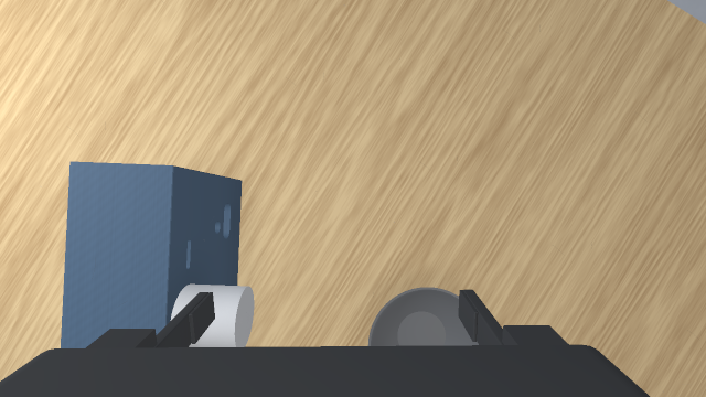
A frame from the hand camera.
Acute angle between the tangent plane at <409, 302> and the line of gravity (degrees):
54
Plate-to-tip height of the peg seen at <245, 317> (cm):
4
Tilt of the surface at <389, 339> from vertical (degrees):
58
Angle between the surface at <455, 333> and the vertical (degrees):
58
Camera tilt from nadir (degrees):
1
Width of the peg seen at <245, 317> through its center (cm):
5
